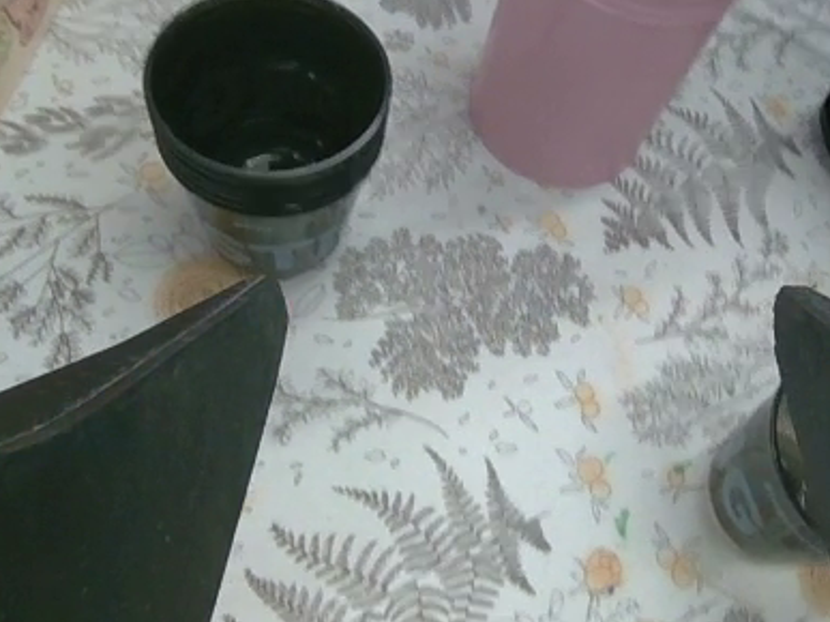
The arm's lateral step to align the jaws with the lidless black cup located at (x=267, y=80) is 11.5 cm left.
